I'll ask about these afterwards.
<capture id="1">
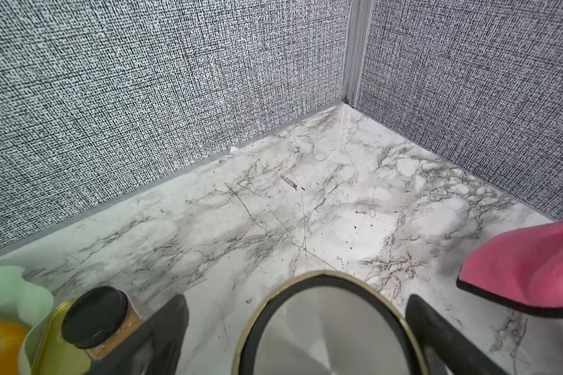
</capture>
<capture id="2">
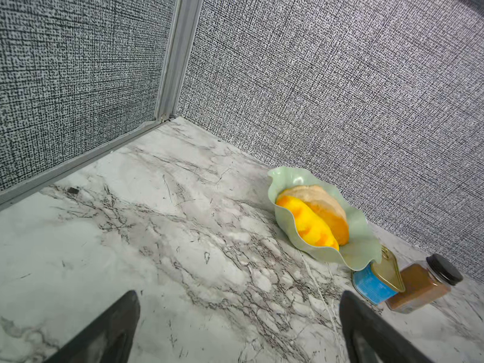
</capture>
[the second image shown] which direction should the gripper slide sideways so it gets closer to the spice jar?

Right.

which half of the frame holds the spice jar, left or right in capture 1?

Left.

